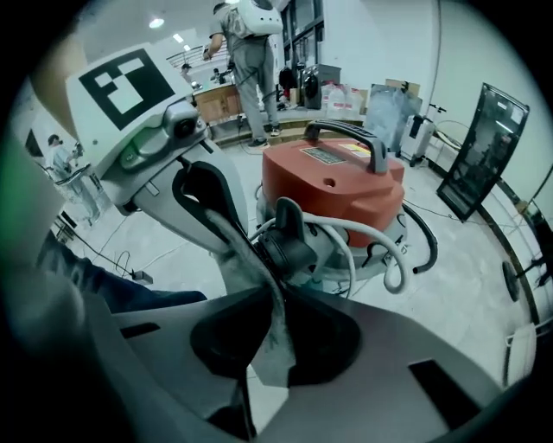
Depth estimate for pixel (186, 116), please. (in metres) about 0.071 metres
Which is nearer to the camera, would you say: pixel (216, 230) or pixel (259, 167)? pixel (216, 230)
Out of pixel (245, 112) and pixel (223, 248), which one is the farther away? pixel (245, 112)
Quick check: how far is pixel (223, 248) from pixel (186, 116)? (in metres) about 0.121 metres
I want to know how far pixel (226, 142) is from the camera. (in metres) about 1.457 metres
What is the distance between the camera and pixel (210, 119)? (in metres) about 1.161 metres
